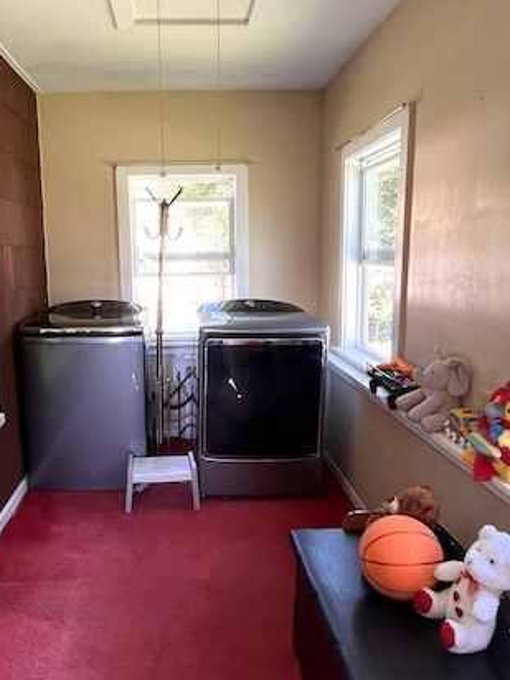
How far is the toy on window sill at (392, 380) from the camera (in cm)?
226.2
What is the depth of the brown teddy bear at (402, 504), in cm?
164.6
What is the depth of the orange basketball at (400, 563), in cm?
141.1
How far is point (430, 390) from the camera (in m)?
1.916
